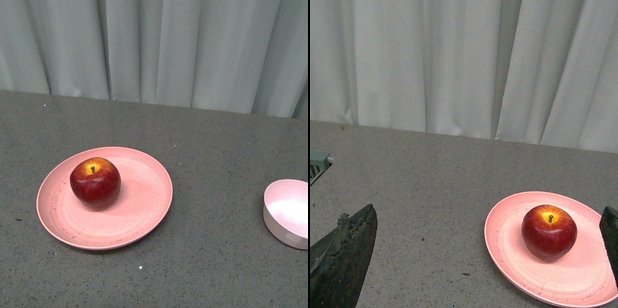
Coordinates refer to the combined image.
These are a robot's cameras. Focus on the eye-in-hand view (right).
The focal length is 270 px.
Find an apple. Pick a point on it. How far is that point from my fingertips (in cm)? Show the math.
Where the fingertips would meet: at (488, 214), depth ≈ 10.2 cm
Apple: at (549, 232), depth ≈ 38.5 cm
Ahead = object depth - fingertip depth = 38.5 - 10.2 = 28.3 cm
Right of the fingertips ≈ 11.5 cm
Down from the fingertips ≈ 7.8 cm
Distance = √(ahead² + right² + down²) = √(28.3² + 11.5² + 7.8²) = 31.5 cm
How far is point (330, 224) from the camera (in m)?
0.474
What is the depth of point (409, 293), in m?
0.370
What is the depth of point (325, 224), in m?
0.474
